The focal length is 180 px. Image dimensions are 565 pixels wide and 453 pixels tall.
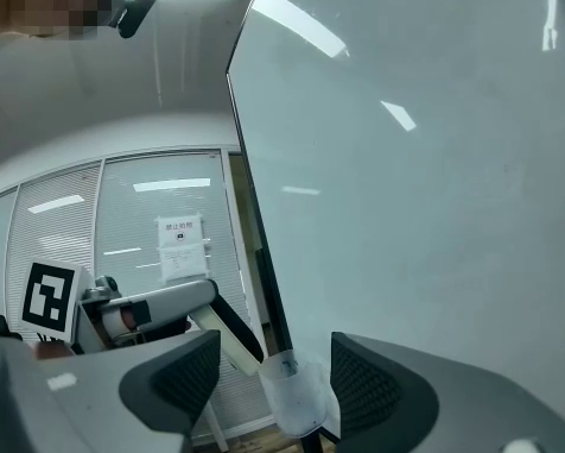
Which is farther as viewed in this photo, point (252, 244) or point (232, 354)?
point (252, 244)

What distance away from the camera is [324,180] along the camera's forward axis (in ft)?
0.577

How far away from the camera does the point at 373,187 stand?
13.1 cm

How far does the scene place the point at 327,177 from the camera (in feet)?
0.566

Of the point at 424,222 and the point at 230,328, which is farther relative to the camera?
the point at 230,328

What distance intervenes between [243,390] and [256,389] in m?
0.097

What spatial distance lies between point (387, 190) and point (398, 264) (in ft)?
0.175

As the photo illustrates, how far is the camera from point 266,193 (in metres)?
0.285

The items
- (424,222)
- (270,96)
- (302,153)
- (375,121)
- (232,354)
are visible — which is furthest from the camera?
(270,96)

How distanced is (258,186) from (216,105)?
78.96 inches

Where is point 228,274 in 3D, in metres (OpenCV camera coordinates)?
(-0.387, 0.335, 1.216)

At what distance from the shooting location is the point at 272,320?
10.66 inches

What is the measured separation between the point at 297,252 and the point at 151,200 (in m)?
1.411

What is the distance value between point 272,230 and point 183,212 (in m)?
1.214

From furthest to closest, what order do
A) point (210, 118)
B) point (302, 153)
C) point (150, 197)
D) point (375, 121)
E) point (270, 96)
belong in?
point (210, 118) → point (150, 197) → point (270, 96) → point (302, 153) → point (375, 121)

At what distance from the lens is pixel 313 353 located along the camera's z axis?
199 millimetres

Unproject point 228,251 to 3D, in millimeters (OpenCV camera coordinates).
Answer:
(-398, 179, 1275)

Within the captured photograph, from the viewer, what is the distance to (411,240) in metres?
0.107

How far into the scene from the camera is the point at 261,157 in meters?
0.291

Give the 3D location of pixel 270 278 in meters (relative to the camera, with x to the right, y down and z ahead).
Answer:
(-0.020, 0.086, 0.288)

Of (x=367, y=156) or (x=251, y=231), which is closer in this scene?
(x=367, y=156)

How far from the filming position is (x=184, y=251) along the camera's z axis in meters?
1.136

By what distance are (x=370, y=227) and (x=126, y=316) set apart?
21.4 cm
